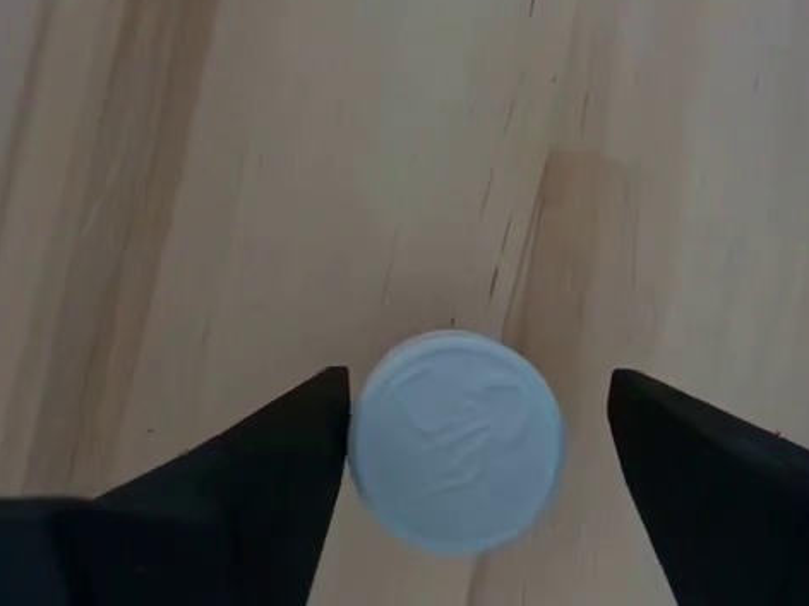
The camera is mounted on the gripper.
1. distance camera the white cap
(Unit: meters) Number only.
0.096
2. Could you tell me whether the white cap would fit into a gap 0.067 m wide?
yes
